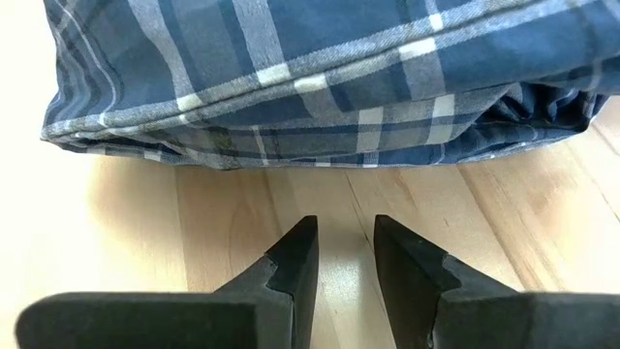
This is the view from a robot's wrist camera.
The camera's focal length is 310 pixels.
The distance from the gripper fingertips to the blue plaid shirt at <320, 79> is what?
6.0 cm

